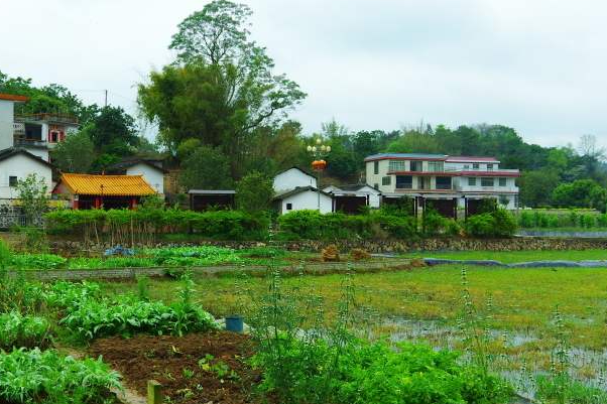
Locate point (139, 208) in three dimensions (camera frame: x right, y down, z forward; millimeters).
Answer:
(-7925, 280, 31417)

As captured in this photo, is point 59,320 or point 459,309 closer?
point 59,320

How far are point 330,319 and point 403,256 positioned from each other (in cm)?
1951

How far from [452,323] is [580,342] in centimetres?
203

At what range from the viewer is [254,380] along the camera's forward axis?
6296mm

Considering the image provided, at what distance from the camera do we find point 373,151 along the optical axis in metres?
70.3

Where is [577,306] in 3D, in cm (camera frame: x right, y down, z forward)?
(546, 213, 1409)

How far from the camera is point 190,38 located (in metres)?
48.8

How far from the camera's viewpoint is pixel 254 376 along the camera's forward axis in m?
6.43

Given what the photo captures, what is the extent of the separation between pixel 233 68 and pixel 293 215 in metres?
17.2

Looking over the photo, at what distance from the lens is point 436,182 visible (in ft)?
185

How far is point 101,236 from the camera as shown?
92.0 ft

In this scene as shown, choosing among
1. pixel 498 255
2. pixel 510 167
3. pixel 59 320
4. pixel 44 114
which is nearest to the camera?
pixel 59 320

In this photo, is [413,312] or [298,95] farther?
[298,95]

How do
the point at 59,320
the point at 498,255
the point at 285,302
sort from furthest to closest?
the point at 498,255
the point at 59,320
the point at 285,302

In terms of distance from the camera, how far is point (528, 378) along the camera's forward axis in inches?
293

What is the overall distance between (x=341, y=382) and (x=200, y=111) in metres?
41.2

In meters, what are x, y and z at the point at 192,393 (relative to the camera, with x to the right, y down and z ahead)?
(-1.03, 1.78, 6.02)

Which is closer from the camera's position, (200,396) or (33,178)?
(200,396)

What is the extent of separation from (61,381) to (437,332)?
26.3 ft

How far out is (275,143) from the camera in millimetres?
49269

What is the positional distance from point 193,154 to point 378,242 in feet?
48.2

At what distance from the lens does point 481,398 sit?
521 centimetres
